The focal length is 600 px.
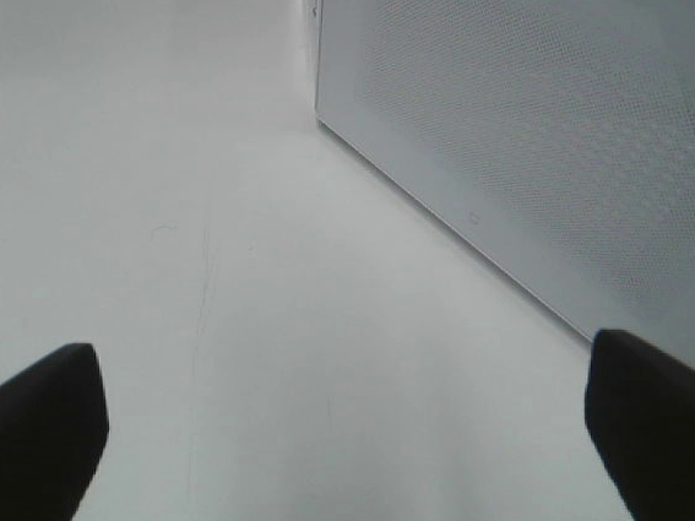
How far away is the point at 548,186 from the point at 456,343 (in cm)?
12.2

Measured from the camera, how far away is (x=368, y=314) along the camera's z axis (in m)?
0.425

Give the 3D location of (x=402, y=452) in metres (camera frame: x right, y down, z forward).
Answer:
(0.033, 0.115, 0.368)

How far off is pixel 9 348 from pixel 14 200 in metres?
0.131

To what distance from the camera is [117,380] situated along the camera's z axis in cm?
38.2

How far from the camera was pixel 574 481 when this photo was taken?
36.7 centimetres

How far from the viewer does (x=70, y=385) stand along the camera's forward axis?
0.353 ft

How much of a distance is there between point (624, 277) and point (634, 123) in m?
0.100

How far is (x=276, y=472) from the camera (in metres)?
0.356

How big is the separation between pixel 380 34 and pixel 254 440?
27.9 cm

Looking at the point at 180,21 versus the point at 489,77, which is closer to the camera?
the point at 489,77

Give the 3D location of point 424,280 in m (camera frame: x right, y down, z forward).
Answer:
(0.057, 0.014, 0.447)

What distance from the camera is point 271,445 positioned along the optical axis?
365 millimetres

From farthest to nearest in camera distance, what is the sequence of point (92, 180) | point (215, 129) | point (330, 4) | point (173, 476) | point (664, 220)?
point (215, 129), point (92, 180), point (330, 4), point (173, 476), point (664, 220)

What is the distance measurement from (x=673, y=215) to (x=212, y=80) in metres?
0.419

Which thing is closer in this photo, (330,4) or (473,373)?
(473,373)

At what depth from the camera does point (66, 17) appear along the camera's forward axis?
612 millimetres

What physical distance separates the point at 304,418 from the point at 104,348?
0.136m

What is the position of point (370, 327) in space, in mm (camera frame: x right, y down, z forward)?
(16, 46, 419)

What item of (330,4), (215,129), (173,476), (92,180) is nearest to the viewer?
(173,476)

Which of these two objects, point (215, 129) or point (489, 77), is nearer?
point (489, 77)

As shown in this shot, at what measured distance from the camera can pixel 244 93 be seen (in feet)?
1.845

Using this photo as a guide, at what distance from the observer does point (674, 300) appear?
1.120 feet
